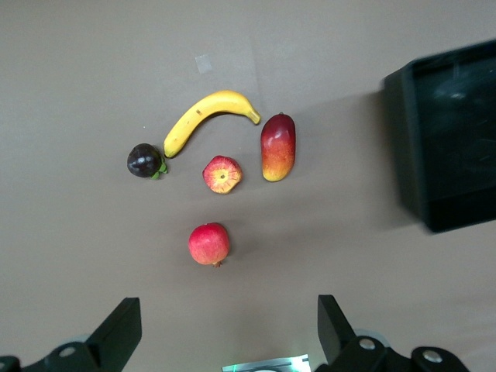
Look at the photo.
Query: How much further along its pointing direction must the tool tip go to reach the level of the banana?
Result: 38.2 centimeters
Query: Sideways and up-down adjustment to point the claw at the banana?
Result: left: 3.9 centimeters and up: 18.5 centimeters
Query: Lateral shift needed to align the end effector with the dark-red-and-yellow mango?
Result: right: 5.7 centimeters
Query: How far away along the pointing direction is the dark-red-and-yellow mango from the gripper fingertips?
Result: 36.8 centimeters
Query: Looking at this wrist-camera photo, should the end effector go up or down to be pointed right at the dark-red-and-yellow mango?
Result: up
